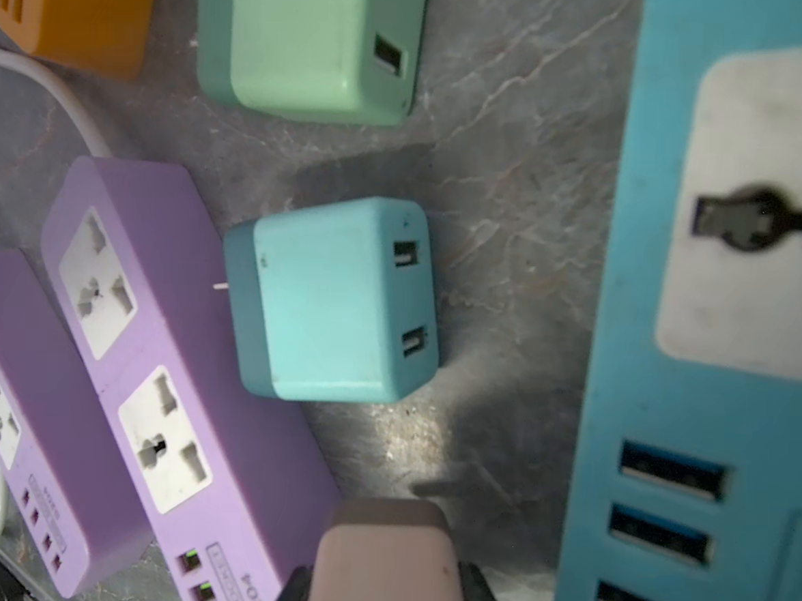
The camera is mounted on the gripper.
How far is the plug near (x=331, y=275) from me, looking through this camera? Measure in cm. 9.6 centimetres
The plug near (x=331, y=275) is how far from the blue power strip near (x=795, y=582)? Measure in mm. 83 millimetres
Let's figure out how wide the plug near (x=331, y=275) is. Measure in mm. 48 millimetres
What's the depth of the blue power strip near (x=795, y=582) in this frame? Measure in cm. 5.7 centimetres
